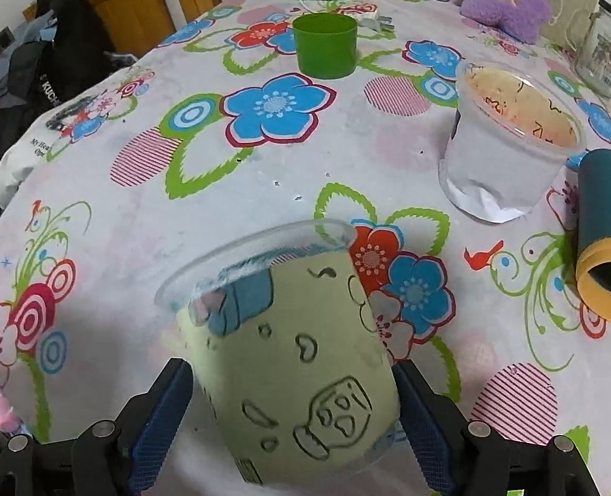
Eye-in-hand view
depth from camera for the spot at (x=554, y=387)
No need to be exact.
12 cm

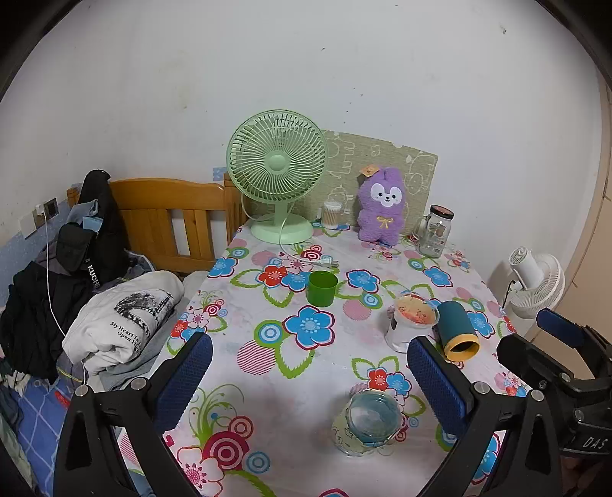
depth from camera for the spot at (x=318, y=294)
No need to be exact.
40 cm

